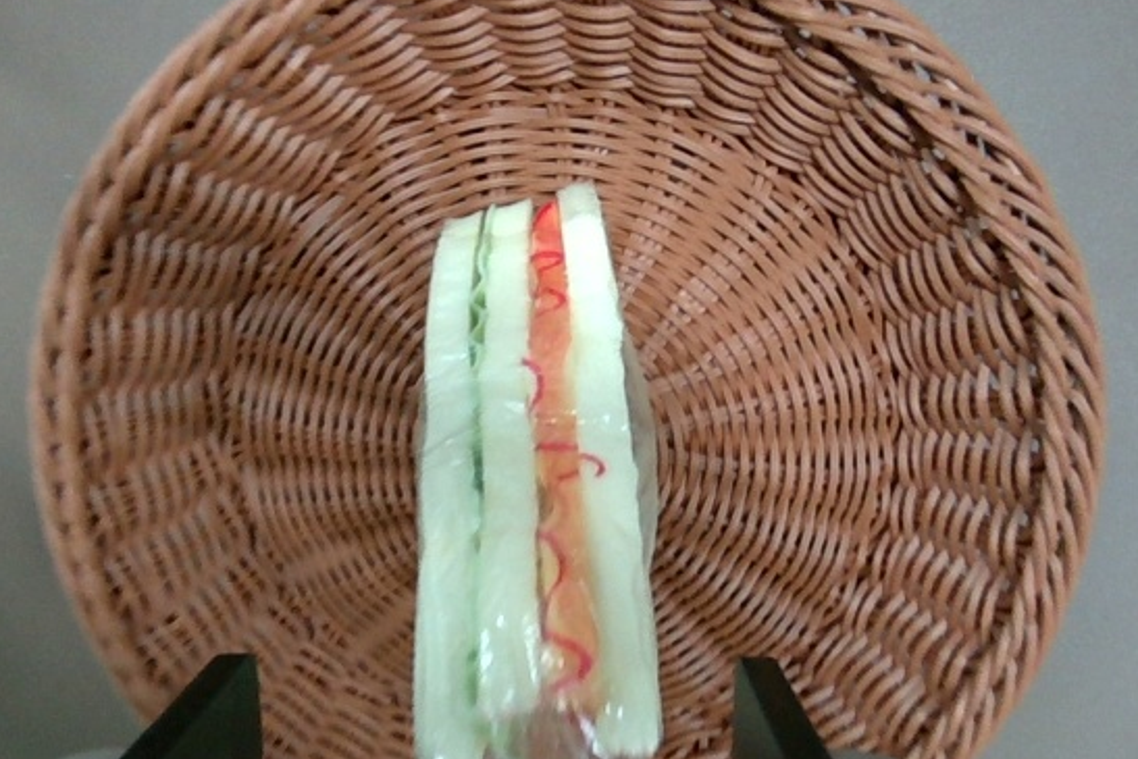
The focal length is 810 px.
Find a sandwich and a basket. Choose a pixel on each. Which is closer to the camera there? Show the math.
Sandwich: at (531, 483), depth ≈ 17.9 cm
Basket: at (870, 423), depth ≈ 25.5 cm
Compare the depths: 17.9 < 25.5
Answer: sandwich
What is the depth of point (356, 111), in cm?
23.4
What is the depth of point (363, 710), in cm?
27.9
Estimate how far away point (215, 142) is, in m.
0.219
